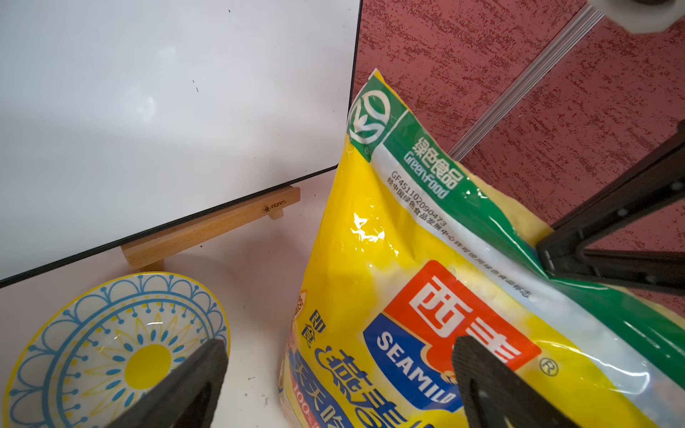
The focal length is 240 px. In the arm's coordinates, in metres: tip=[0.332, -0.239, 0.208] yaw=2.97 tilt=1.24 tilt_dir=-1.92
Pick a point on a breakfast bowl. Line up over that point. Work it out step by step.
Breakfast bowl: at (93, 334)
Where the gripper would land: (247, 401)
Error right in the image ≈ -0.133 m
Error up in the image ≈ 0.033 m
Image right, in the arm's axes = (cos(yaw), sin(yaw)) = (cos(2.97), sin(2.97)) = (-0.985, 0.171)
Image up, in the arm's axes = (-sin(yaw), cos(yaw)) = (-0.171, -0.985)
Move = error right × image right + error up × image up = -0.133 × (-0.985, 0.171) + 0.033 × (-0.171, -0.985) = (0.125, -0.055) m
New position = tip + move = (0.332, -0.239) + (0.125, -0.055) = (0.457, -0.294) m
Length of the move = √(0.125² + (-0.055)²) = 0.137 m
Lined up before the move (within 0.02 m)? 0.137 ≥ 0.02, so no
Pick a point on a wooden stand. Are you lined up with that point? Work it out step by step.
Wooden stand: at (207, 229)
Where the gripper would land: (247, 401)
Error right in the image ≈ -0.082 m
Error up in the image ≈ 0.127 m
Image right, in the arm's axes = (cos(yaw), sin(yaw)) = (cos(2.97), sin(2.97)) = (-0.985, 0.171)
Image up, in the arm's axes = (-sin(yaw), cos(yaw)) = (-0.171, -0.985)
Move = error right × image right + error up × image up = -0.082 × (-0.985, 0.171) + 0.127 × (-0.171, -0.985) = (0.059, -0.139) m
New position = tip + move = (0.332, -0.239) + (0.059, -0.139) = (0.391, -0.378) m
Length of the move = √(0.059² + (-0.139)²) = 0.151 m
Lined up (within 0.02 m)? 0.151 ≥ 0.02, so no
